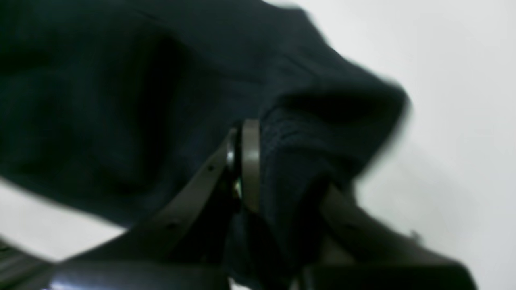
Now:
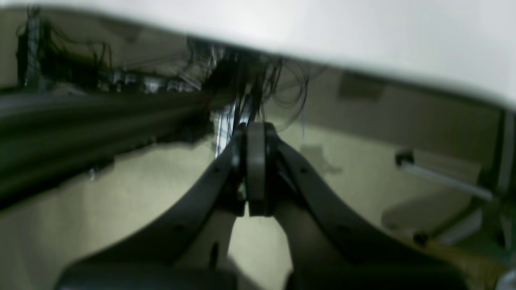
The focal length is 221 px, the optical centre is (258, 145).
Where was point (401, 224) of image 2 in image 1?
out of view
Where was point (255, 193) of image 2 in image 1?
on the gripper
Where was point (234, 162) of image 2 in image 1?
on the gripper
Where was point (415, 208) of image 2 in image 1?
out of view
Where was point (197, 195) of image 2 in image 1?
on the gripper
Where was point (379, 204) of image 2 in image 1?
out of view
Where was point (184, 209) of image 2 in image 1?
on the gripper
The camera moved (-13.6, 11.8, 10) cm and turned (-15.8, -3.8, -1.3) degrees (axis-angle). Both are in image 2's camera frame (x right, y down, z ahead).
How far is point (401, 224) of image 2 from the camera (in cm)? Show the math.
Same point in image 1: out of view, so can't triangulate
Estimated depth ≈ 83.8 cm
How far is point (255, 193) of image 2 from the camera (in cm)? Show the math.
Same point in image 1: it moves with the camera, so can't triangulate
Estimated depth ≈ 9.5 cm
